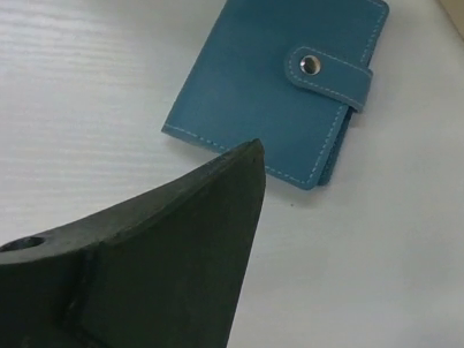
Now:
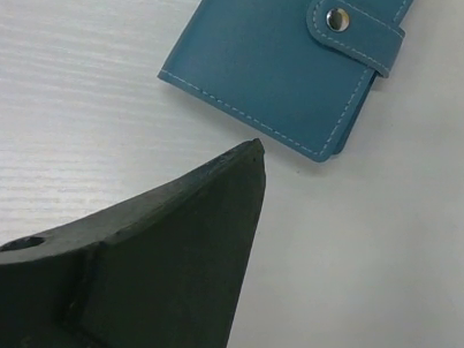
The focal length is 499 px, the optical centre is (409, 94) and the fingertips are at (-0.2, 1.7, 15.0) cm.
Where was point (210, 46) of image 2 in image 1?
[203, 99]
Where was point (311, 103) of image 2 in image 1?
[295, 138]
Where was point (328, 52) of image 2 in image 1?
[306, 94]
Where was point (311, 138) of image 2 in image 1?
[298, 170]
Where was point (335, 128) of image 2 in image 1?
[318, 159]
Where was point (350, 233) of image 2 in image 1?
[345, 256]
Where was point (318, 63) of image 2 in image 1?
[297, 104]
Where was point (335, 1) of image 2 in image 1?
[307, 50]
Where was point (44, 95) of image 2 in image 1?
[66, 157]
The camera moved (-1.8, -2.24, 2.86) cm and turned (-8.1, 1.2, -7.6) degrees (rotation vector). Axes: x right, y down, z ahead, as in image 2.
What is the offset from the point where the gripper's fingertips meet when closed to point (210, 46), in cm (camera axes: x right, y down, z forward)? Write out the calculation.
Same point in image 1: (203, 99)
Lens distortion: small
With the camera's turn undone = (203, 99) rotated by (8.1, -1.2, 7.6) degrees = (194, -1)
Parallax in y = -1 − 46 = -47 px
Pixels from centre = -1 − 94 = -95 px
Depth = (focal length × move down − pixels from centre × move ahead) ÷ parallax = (499 × (-2.24) − (-95) × 2.86) ÷ (-47) = (-1117.76 − (-271.7)) ÷ (-47) = -846.06 ÷ (-47) = 18.0 cm
Right of the camera = (x − centre x) × depth ÷ focal length = (210 − 409) × 18.0 ÷ 499 = -7.2 cm
Down from the camera = (y − centre y) × depth ÷ focal length = (46 − 94) × 18.0 ÷ 499 = -1.7 cm
From the fingertips = (right, down, depth) − fingertips = (-7.2, -1.7, 18.0) − (-0.2, 1.7, 15.0) = (-7.0, -3.4, 3.0) cm
Is that point where the fingertips would close? no
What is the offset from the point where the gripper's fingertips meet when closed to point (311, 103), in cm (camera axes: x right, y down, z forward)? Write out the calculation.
Same point in image 1: (295, 138)
Lens distortion: small
With the camera's turn undone = (295, 138) rotated by (8.1, -1.2, 7.6) degrees = (284, 51)
Parallax in y = 51 − 103 = -52 px
Pixels from centre = 51 − 94 = -43 px
Depth = (focal length × move down − pixels from centre × move ahead) ÷ parallax = (499 × (-2.24) − (-43) × 2.86) ÷ (-52) = (-1117.76 − (-122.98)) ÷ (-52) = -994.78 ÷ (-52) = 19.1 cm
Right of the camera = (x − centre x) × depth ÷ focal length = (311 − 409) × 19.1 ÷ 499 = -3.8 cm
Down from the camera = (y − centre y) × depth ÷ focal length = (103 − 94) × 19.1 ÷ 499 = 0.3 cm
From the fingertips = (right, down, depth) − fingertips = (-3.8, 0.3, 19.1) − (-0.2, 1.7, 15.0) = (-3.6, -1.4, 4.1) cm
Is that point where the fingertips would close? no
